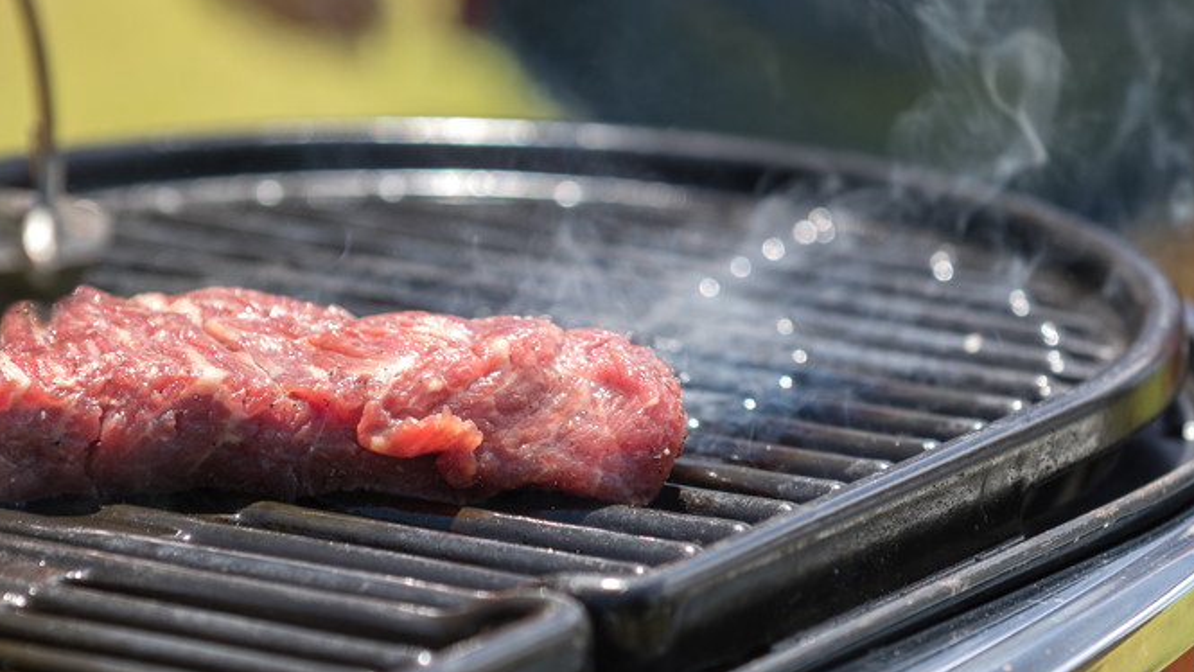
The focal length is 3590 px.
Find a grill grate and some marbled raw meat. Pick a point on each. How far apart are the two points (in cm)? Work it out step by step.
Grill grate: at (758, 324), depth ~ 110.4 cm
Marbled raw meat: at (302, 405), depth ~ 96.3 cm
Offset in the image plane ~ 14.1 cm
Depth offset = 110.4 - 96.3 = 14.1 cm
Total distance = sqrt(offset in the image plane**2 + depth offset**2) = sqrt(14.1**2 + 14.1**2) = 19.9 cm
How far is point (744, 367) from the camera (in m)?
1.065
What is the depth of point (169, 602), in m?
0.883
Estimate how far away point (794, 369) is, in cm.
106.2
